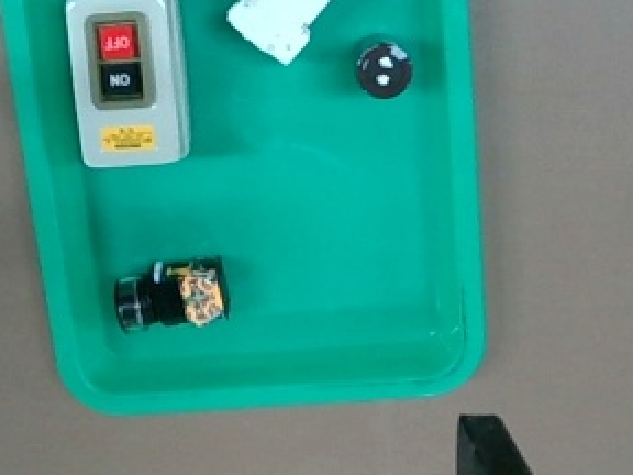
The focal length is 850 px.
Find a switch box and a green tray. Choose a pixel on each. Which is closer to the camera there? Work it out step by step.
Switch box: at (121, 27), depth ~ 46.4 cm
Green tray: at (332, 196), depth ~ 52.8 cm
Comparison: 46.4 < 52.8
Answer: switch box
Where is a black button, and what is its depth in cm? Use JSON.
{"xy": [121, 82], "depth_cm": 46.8}
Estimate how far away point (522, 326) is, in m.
0.538
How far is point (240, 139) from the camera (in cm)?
52.4
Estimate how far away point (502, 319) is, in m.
0.538
